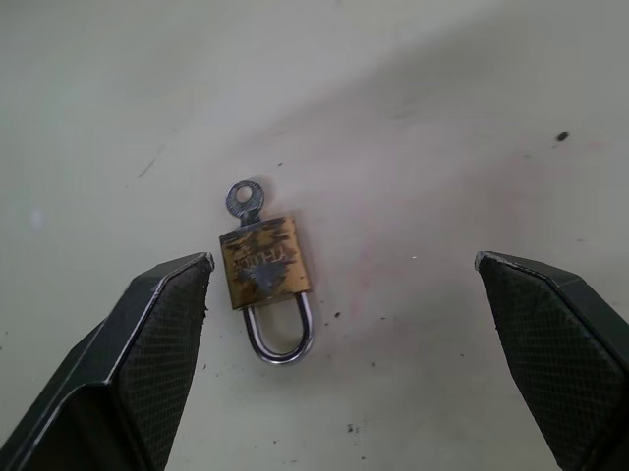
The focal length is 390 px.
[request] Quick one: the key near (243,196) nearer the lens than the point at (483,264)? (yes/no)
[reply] No.
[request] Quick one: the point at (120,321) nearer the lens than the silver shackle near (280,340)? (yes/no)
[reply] Yes.
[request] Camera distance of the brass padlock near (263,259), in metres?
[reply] Approx. 0.113 m.
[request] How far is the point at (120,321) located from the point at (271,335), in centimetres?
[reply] Approx. 5.6 cm.
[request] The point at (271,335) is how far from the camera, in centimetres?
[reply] Approx. 11.5 cm.
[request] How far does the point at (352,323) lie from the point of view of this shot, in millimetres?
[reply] Approx. 112 mm.
